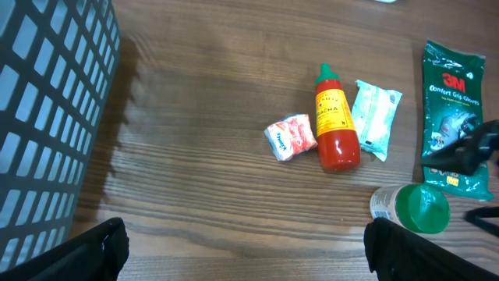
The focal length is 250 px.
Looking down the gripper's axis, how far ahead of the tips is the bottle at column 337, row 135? About 26.0 cm.
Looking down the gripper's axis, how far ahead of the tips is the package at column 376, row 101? About 33.3 cm.
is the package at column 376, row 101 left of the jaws No.
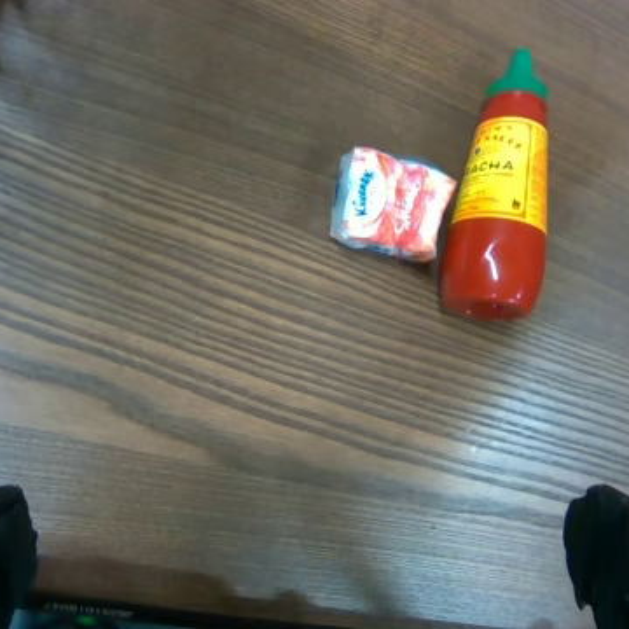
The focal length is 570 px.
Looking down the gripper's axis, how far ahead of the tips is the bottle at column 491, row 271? About 24.2 cm.
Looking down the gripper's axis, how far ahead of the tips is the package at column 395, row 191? About 26.3 cm.
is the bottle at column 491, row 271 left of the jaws No.
